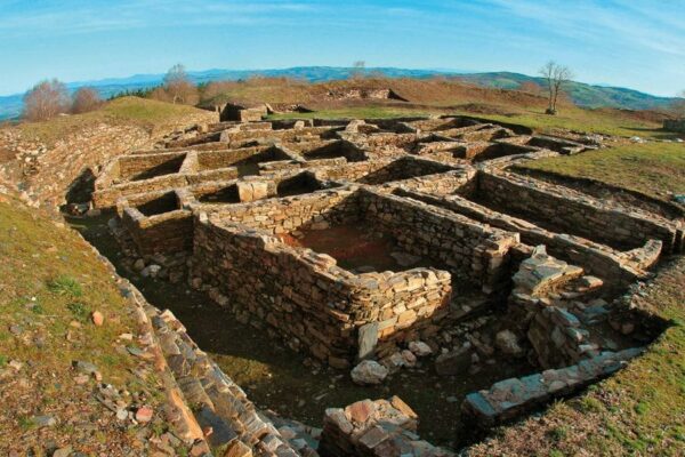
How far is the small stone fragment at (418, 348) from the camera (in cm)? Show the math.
Endpoints: (408, 349), (431, 349)
True span: about 39.0 cm
Span in pixels = 431 - 408 = 23 px
Focal length: about 460 px
Depth = focal length * true span / span in pixels = 460 * 39.0 / 23 = 780.0 cm
